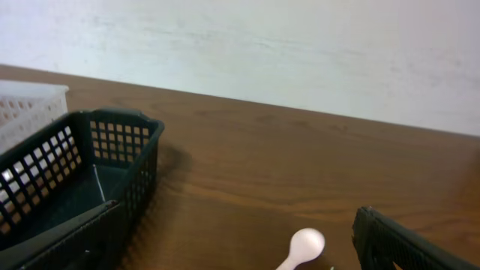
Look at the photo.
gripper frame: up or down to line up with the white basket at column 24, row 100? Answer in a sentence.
For pointing at the white basket at column 24, row 100, the required vertical shift in the gripper frame is down.
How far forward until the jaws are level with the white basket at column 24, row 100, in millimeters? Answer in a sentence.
Projected onto the approach axis, the distance from the fingertips to the white basket at column 24, row 100 comes to 272 millimeters.
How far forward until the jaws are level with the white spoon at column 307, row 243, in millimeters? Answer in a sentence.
Projected onto the approach axis, the distance from the fingertips to the white spoon at column 307, row 243 comes to 129 millimeters.
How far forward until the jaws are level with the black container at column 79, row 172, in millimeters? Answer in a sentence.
Projected onto the approach axis, the distance from the fingertips to the black container at column 79, row 172 comes to 202 millimeters.
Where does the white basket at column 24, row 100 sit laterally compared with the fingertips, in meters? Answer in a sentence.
The horizontal offset in the image from the tool tip to the white basket at column 24, row 100 is 0.319 meters left.
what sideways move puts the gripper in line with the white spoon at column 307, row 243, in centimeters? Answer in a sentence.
Lining my fingers up with the white spoon at column 307, row 243 takes a sideways move of 7.9 centimeters right.
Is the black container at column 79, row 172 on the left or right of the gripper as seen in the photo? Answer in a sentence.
In the photo, the black container at column 79, row 172 is found to the left of the gripper.
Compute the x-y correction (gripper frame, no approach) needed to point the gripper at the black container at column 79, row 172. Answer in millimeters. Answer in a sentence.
Aligning the claw with the black container at column 79, row 172 in the tool frame takes 216 millimeters left and 111 millimeters down.
